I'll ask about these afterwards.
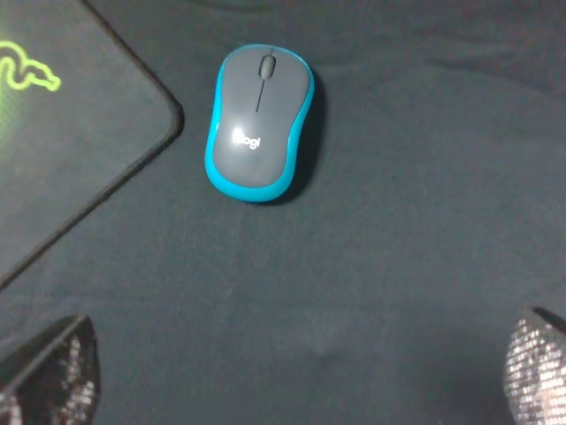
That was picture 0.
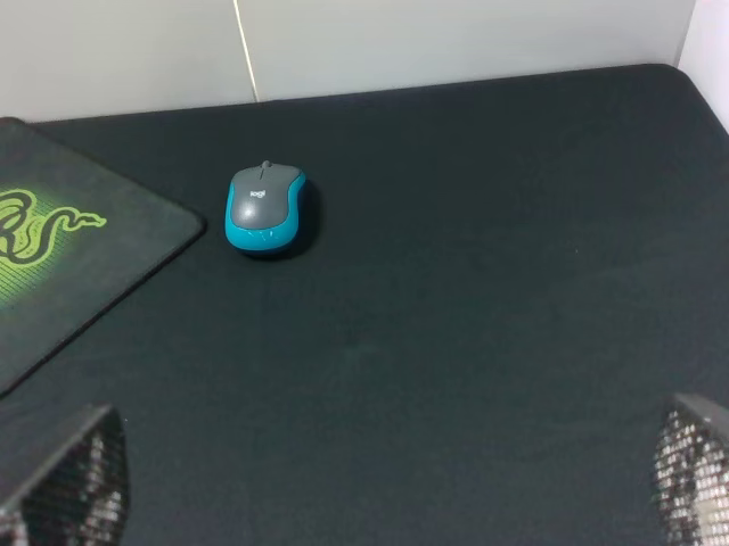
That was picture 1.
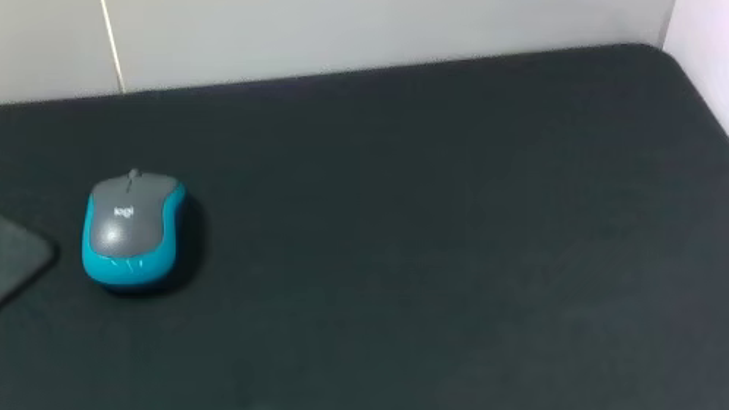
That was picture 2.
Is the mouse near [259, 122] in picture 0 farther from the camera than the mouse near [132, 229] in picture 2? no
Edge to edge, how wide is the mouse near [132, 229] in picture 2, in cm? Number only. 5.5
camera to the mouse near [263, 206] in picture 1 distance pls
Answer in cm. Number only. 49.6
